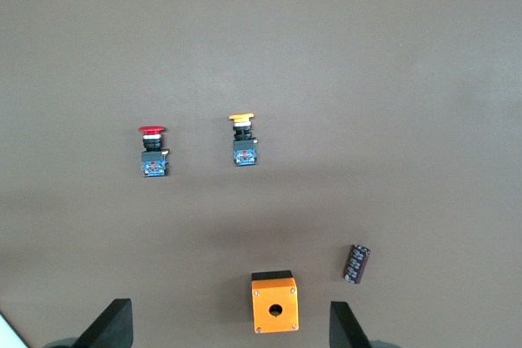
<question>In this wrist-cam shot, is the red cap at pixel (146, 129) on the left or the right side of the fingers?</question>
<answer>Left</answer>
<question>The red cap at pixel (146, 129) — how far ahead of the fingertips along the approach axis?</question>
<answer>36.6 centimetres</answer>
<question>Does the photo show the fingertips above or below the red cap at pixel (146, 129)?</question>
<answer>Below</answer>
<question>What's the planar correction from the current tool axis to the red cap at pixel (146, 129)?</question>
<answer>Left: 15.3 centimetres, then up: 10.6 centimetres</answer>
